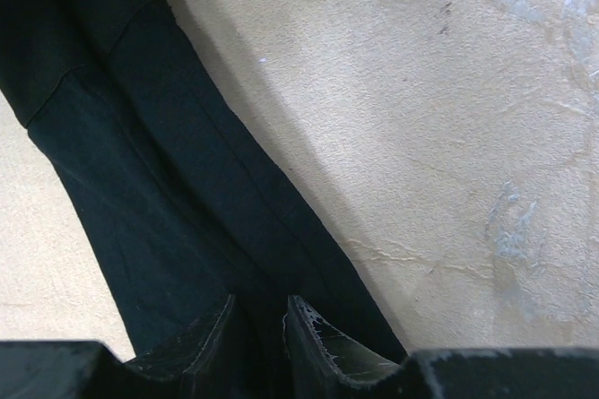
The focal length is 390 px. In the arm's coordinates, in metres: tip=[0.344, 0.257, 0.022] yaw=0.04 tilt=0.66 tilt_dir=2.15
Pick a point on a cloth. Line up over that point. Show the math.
Cloth: at (204, 229)
Spot straight below the gripper: (259, 302)
Offset right in the image ~ -0.020 m
Offset up in the image ~ 0.028 m
Image right, in the arm's axes = (cos(yaw), sin(yaw)) = (cos(0.04), sin(0.04)) = (0.999, 0.040)
Image up, in the arm's axes = (-sin(yaw), cos(yaw)) = (-0.040, 0.999)
Move = offset right * image right + offset up * image up = -0.020 * (0.999, 0.040) + 0.028 * (-0.040, 0.999) = (-0.021, 0.027) m
New position = tip + move = (0.344, 0.257) + (-0.021, 0.027) = (0.323, 0.284) m
Length of the move = sqrt((-0.021)**2 + 0.027**2) = 0.034 m
Lined up to begin with (within 0.02 m)? 0.034 >= 0.02, so no
